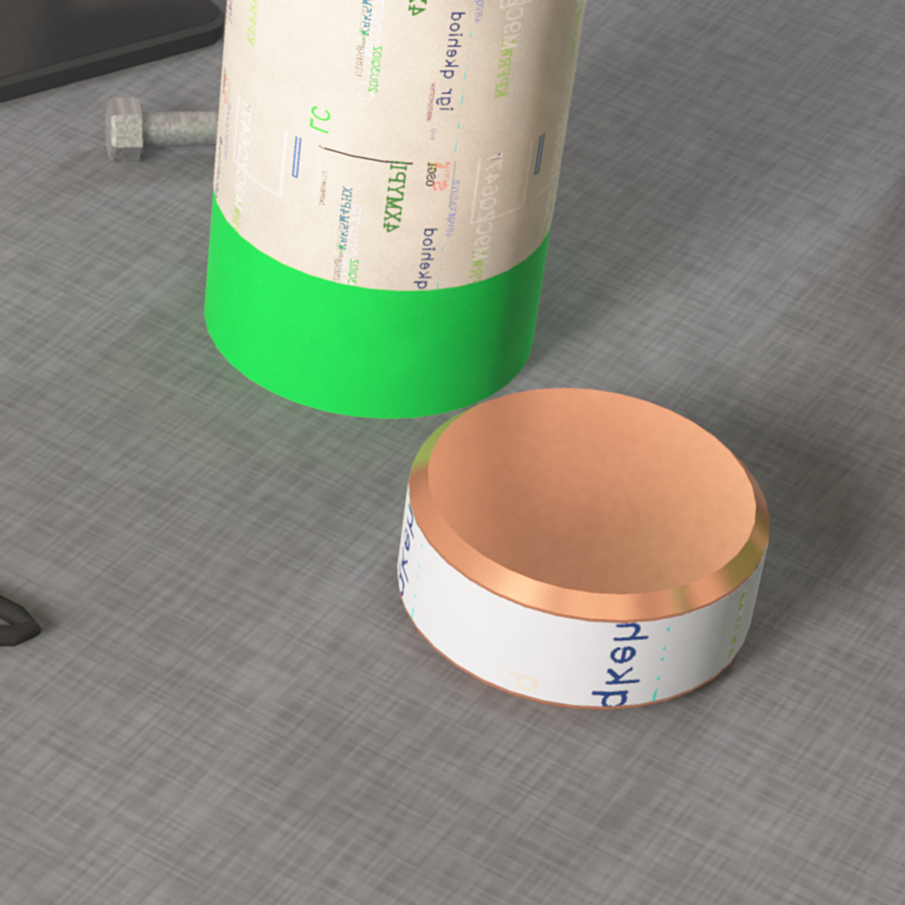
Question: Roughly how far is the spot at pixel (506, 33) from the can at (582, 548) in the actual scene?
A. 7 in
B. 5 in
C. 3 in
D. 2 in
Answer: B. 5 in

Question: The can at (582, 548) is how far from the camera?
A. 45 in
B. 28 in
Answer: B. 28 in

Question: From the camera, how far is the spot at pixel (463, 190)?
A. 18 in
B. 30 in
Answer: B. 30 in

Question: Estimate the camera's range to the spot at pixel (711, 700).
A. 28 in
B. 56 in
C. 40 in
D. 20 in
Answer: A. 28 in

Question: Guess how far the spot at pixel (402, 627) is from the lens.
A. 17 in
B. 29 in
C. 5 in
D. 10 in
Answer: B. 29 in

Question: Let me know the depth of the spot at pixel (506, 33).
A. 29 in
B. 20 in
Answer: A. 29 in

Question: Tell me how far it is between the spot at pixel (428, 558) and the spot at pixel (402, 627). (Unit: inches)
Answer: 1 in.

